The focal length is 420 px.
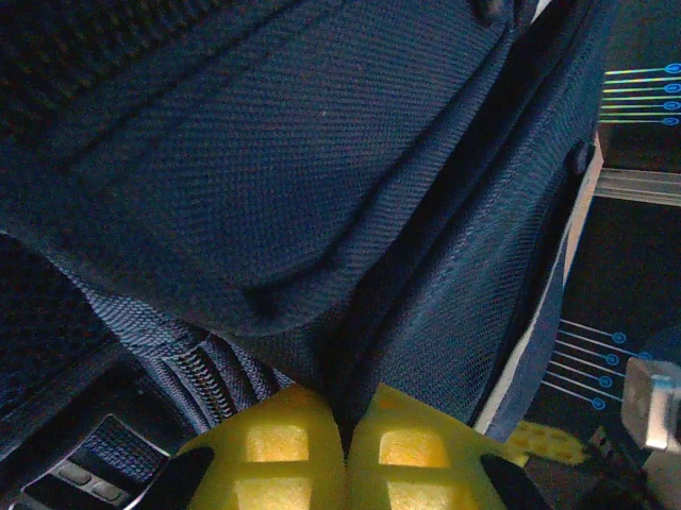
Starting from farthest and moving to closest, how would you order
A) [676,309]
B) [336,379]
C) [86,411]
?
[676,309], [86,411], [336,379]

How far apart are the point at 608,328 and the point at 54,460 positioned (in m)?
0.765

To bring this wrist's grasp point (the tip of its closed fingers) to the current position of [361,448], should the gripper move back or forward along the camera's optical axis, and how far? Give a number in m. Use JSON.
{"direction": "back", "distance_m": 0.030}

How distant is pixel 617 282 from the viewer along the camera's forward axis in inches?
26.92

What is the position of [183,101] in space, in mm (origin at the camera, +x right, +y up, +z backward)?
(-26, 25, -68)

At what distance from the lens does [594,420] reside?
651 mm

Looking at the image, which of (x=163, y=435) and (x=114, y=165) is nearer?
(x=114, y=165)

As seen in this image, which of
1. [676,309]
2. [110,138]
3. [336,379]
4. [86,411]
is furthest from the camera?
[676,309]

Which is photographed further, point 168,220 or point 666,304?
point 666,304

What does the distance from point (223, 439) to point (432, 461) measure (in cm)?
3.5

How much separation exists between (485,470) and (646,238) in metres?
0.787

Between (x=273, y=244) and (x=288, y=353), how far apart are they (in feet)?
0.071

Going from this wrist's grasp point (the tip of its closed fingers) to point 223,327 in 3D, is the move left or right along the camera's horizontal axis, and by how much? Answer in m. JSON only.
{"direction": "left", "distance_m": 0.022}

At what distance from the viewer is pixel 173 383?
4.37 inches

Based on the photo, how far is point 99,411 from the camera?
0.402 feet

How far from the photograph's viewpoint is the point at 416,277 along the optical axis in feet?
0.315

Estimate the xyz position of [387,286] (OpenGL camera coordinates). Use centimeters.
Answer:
(1.1, -0.7, -9.6)

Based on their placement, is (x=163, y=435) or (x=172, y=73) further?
(x=163, y=435)

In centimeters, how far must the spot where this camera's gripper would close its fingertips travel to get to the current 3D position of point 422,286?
3.2

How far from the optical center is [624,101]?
1.732 feet

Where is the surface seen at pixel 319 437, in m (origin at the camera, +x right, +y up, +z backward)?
(-0.003, -0.030, -0.067)

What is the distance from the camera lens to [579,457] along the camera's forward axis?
0.777 feet

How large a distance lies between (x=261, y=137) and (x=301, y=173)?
0.012 metres

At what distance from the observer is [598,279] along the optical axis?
70.1 centimetres

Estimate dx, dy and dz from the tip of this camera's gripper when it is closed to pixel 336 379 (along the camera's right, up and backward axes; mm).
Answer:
(-2, 9, 8)

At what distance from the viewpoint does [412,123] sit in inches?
4.36
